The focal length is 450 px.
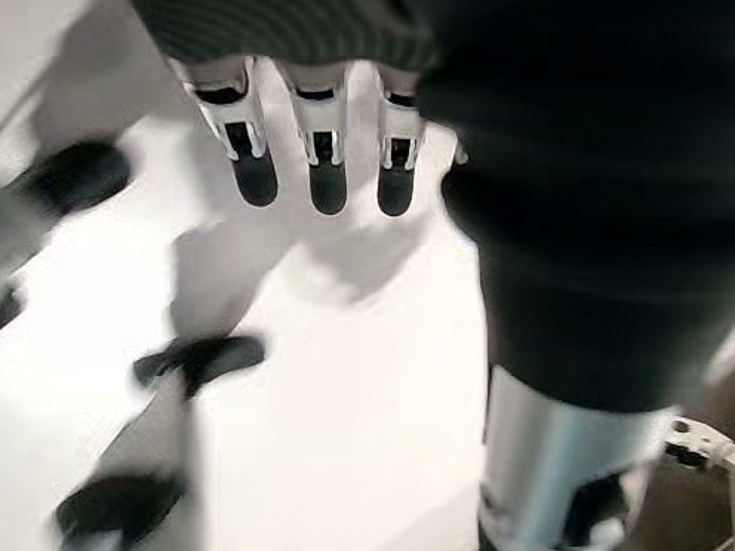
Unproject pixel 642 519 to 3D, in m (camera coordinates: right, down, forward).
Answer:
(0.804, 0.719, 1.322)

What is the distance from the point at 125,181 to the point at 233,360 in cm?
29.4

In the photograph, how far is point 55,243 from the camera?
62.9 cm

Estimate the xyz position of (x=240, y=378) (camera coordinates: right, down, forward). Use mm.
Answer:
(-222, 178, 769)

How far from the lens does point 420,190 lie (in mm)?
795

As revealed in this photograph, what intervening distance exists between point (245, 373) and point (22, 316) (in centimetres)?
32.4

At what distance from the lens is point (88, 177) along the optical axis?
1.964ft

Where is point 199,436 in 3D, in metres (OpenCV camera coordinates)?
(-0.297, 0.281, 0.768)

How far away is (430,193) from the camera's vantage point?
0.804 metres

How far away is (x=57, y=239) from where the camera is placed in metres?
0.628

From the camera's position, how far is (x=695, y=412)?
4.250 ft

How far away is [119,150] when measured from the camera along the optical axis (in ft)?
2.027

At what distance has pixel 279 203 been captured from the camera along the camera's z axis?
72.1 centimetres

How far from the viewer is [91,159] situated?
1.971 feet
